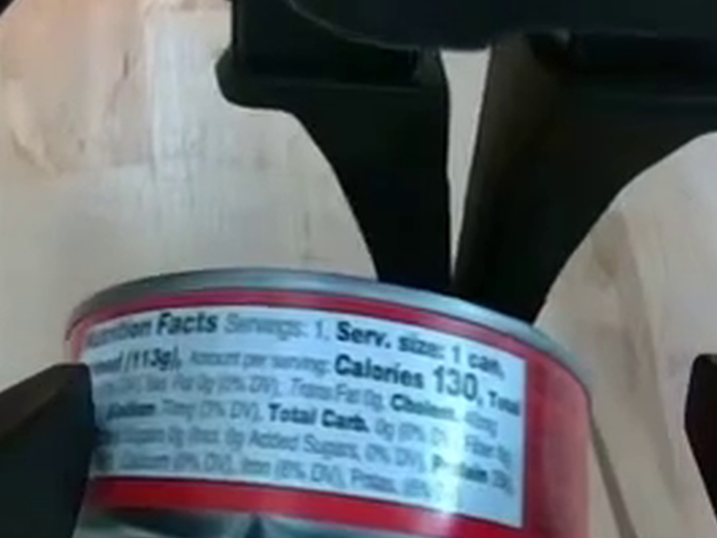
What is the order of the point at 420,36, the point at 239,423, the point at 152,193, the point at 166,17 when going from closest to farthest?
1. the point at 420,36
2. the point at 239,423
3. the point at 152,193
4. the point at 166,17

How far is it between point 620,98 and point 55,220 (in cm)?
14.3

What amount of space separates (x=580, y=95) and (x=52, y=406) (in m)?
0.071

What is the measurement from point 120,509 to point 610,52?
8.2cm

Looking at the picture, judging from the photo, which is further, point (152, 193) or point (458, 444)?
point (152, 193)

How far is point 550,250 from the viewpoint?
0.134 m

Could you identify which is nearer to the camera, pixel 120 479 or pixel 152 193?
pixel 120 479

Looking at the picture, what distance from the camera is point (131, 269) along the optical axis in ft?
0.665

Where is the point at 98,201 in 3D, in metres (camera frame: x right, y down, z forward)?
(-0.063, -0.016, 0.210)

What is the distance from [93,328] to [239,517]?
0.038 meters

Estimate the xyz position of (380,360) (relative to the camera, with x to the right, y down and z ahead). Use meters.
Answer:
(0.003, 0.011, 0.109)

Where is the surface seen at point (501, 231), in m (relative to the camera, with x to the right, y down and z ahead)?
(0.021, -0.006, 0.133)

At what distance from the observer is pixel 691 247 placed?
0.213 meters

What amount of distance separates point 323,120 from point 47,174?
0.399ft

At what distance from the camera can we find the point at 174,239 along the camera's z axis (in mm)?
207

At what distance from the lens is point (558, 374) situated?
123 millimetres

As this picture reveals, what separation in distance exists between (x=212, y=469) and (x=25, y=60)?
0.538ft

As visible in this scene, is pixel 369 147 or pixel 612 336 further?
pixel 612 336

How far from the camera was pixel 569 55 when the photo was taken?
112 mm

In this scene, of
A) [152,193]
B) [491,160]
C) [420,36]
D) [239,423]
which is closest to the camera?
[420,36]

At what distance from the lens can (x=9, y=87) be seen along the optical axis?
0.225 m

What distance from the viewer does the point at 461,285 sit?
0.477 feet

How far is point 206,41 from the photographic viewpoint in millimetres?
235
